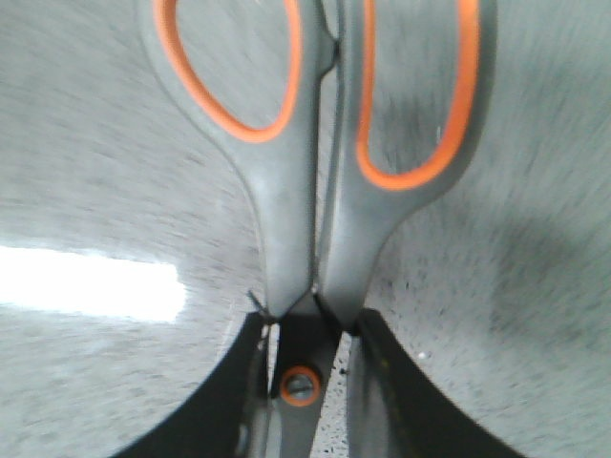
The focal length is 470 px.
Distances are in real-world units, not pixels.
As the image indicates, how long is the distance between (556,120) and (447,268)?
0.299 feet

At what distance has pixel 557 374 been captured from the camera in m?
0.240

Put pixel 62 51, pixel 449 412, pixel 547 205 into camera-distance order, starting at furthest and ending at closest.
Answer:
pixel 547 205
pixel 62 51
pixel 449 412

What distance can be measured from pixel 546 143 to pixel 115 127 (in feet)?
0.681

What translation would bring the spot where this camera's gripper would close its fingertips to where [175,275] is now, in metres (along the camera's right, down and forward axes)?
(-0.064, -0.005, 0.105)

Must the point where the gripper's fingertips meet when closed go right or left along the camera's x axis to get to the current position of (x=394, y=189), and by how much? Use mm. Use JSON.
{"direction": "right", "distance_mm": 17}

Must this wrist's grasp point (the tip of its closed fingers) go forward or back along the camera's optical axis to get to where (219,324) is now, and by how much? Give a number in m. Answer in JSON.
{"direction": "forward", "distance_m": 0.108}

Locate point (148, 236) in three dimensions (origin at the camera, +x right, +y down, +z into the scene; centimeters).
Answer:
(-7.5, 0.8, 22.0)

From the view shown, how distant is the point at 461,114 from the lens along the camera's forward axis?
0.095 m

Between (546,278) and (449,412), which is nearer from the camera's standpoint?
(449,412)

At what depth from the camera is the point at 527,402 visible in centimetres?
23.9

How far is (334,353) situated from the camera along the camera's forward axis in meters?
0.111

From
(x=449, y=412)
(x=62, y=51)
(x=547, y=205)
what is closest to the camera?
(x=449, y=412)

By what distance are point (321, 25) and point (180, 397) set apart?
193 mm

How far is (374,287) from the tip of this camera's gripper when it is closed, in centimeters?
11.7

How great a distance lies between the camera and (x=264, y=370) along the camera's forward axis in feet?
0.307

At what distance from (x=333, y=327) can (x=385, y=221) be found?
28 millimetres

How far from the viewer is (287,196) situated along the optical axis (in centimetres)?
9.8

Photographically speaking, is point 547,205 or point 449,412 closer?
point 449,412

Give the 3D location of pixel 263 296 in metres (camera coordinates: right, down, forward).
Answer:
(-0.022, 0.037, 0.221)

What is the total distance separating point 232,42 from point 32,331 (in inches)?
6.41

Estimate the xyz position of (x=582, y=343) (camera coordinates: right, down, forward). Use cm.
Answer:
(14.0, 6.3, 24.0)

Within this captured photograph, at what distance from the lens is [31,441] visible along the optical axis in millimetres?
220

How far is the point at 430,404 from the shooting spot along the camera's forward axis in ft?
0.252

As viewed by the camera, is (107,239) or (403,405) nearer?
(403,405)

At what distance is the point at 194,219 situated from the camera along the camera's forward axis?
22.1 centimetres

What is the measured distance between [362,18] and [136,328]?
0.607ft
